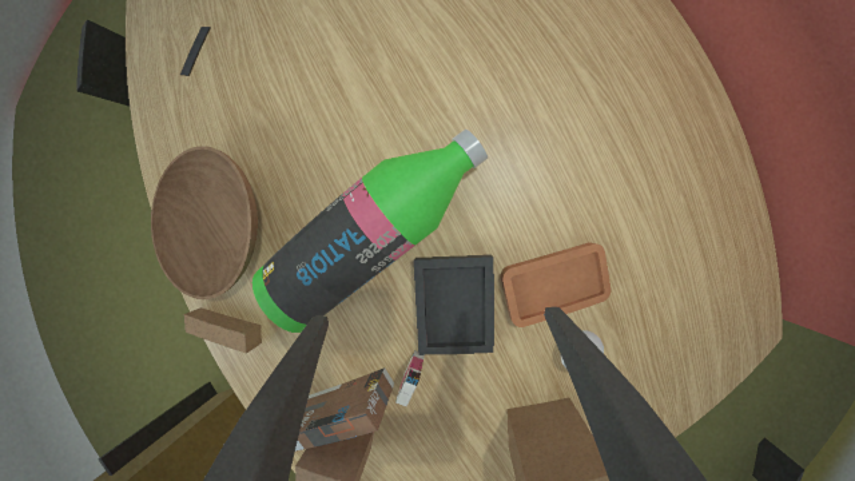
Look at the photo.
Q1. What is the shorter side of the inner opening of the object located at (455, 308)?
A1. Around 53 mm.

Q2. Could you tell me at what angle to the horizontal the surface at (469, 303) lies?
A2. Around 0°.

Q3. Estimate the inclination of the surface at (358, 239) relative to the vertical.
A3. Around 78°.

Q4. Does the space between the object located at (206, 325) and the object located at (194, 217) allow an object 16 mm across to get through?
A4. Yes.

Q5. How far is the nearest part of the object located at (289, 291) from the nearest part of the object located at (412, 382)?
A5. Around 80 mm.

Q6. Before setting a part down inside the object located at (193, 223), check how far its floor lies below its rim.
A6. Around 48 mm.

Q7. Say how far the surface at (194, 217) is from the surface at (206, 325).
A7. Around 122 mm.

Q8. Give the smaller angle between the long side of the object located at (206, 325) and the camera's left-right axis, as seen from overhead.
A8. Around 6°.

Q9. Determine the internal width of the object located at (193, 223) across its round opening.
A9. Around 145 mm.

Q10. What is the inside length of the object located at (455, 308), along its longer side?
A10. Around 73 mm.

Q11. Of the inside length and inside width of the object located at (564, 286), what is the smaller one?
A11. Around 42 mm.

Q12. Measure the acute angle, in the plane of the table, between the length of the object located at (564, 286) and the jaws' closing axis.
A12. Around 13°.

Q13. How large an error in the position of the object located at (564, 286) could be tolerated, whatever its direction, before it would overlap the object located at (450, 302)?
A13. Around 8 mm.

